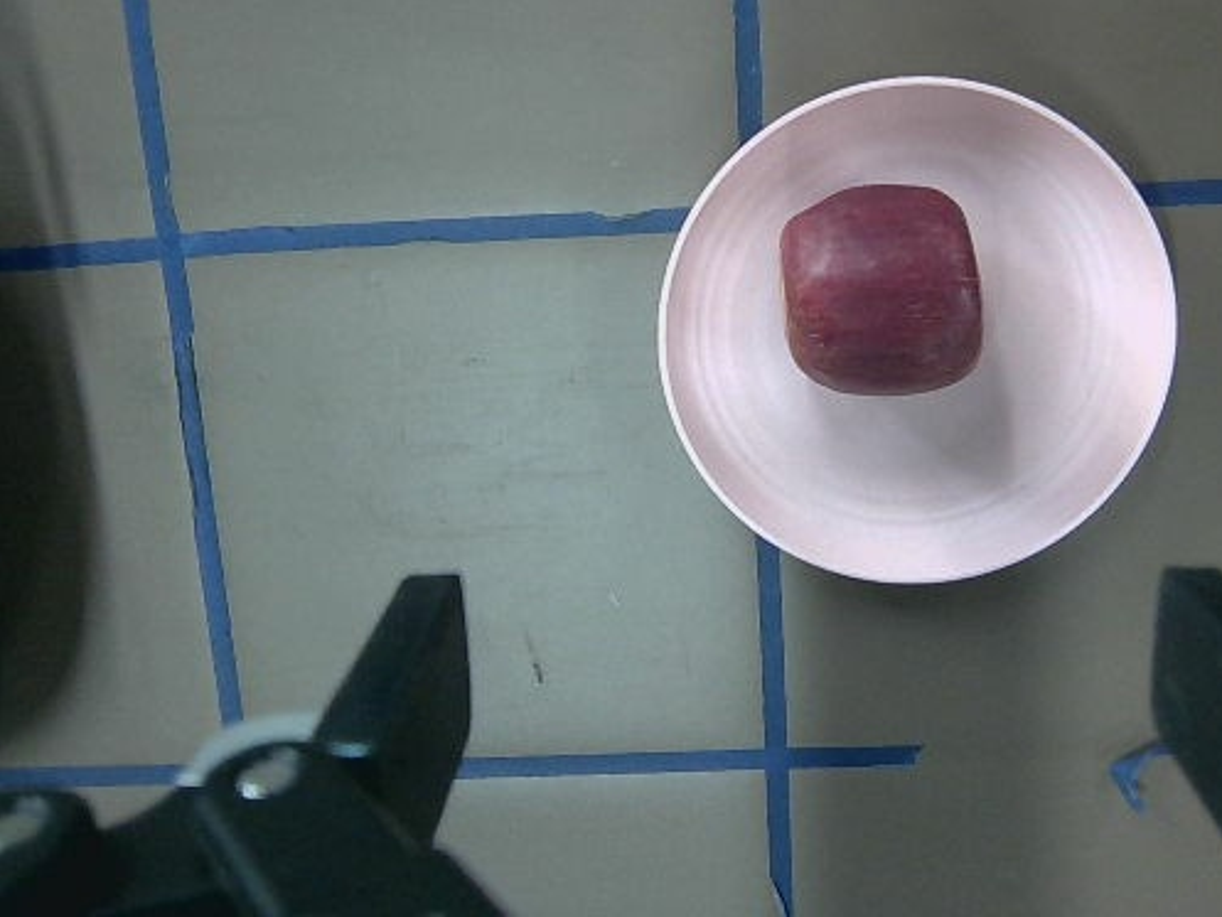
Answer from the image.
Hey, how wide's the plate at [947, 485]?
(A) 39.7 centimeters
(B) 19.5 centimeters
B
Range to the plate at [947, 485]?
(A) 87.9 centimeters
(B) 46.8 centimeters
B
